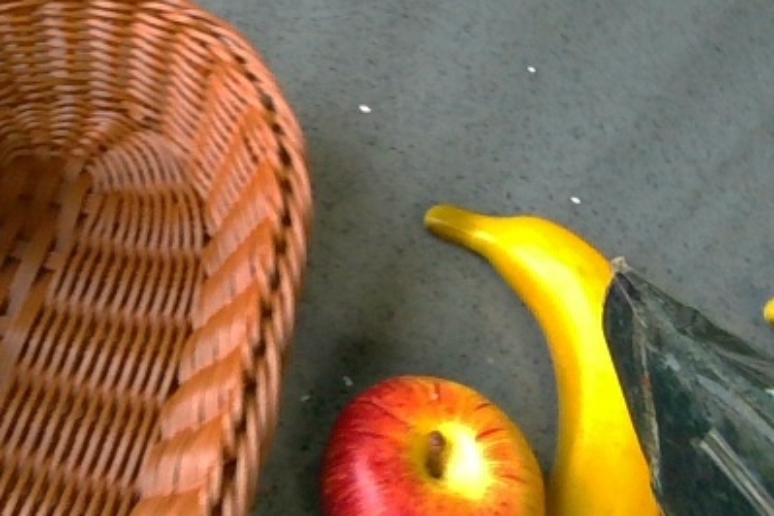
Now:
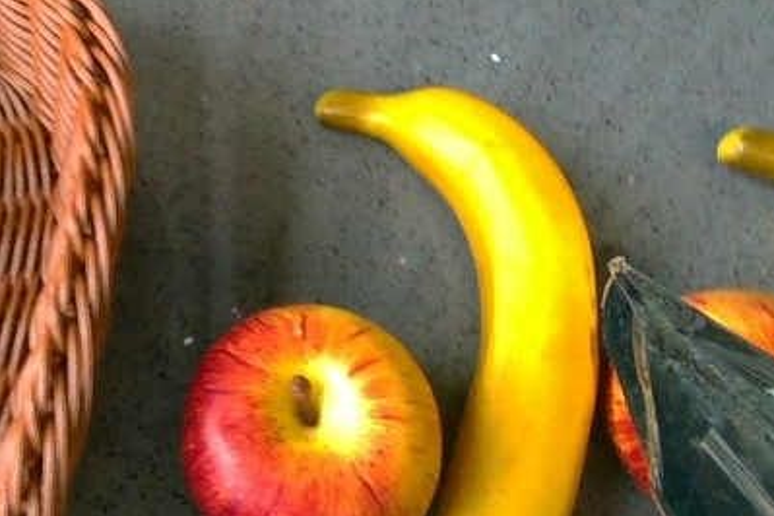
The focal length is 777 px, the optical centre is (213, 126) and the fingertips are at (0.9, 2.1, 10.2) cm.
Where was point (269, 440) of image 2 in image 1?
[412, 480]
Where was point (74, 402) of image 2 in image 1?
[264, 420]
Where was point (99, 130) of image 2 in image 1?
[284, 202]
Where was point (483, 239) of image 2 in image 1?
[572, 349]
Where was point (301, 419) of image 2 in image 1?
[429, 471]
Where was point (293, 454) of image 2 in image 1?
[432, 495]
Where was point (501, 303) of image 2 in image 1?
[587, 404]
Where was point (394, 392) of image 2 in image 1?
[515, 457]
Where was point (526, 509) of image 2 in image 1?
out of view
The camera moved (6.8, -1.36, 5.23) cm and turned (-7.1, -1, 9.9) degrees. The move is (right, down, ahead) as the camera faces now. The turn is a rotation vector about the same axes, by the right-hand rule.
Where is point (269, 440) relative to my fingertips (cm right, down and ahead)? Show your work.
Match in image 1: (412, 480)
Lens distortion: small
Corrected for the turn = (412, 480) rotated by (7.1, 1, -9.9) degrees = (465, 333)
Disparity in x = 465 - 269 = 196 px
Pixels from centre = 465 - 213 = 252 px
Depth = (focal length * move right - pixels from centre * move ahead) / disparity = (777 * 6.8 - 252 * 5.23) / 196 = (5283.6 - 1317.96) / 196 = 3965.64 / 196 = 20.2 cm
Right of the camera = (x - centre x) * depth / focal length = (269 - 213) * 20.2 / 777 = 1.5 cm
Down from the camera = (y - centre y) * depth / focal length = (440 - 126) * 20.2 / 777 = 8.2 cm
Offset = (right, down, depth) - fingertips = (1.5, 8.2, 20.2) - (0.9, 2.1, 10.2) = (0.6, 6.1, 10.0) cm
Between the fingers? no
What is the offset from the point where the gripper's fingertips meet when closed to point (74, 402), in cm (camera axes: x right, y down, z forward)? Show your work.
Match in image 1: (264, 420)
Lens distortion: small
Corrected for the turn = (264, 420) rotated by (7.1, 1, -9.9) degrees = (315, 302)
Disparity in x = 315 - 74 = 241 px
Pixels from centre = 315 - 213 = 102 px
Depth = (focal length * move right - pixels from centre * move ahead) / disparity = (777 * 6.8 - 102 * 5.23) / 241 = (5283.6 - 533.46) / 241 = 4750.14 / 241 = 19.7 cm
Right of the camera = (x - centre x) * depth / focal length = (74 - 213) * 19.7 / 777 = -3.5 cm
Down from the camera = (y - centre y) * depth / focal length = (402 - 126) * 19.7 / 777 = 7.0 cm
Offset = (right, down, depth) - fingertips = (-3.5, 7.0, 19.7) - (0.9, 2.1, 10.2) = (-4.4, 4.9, 9.5) cm
Between the fingers? no
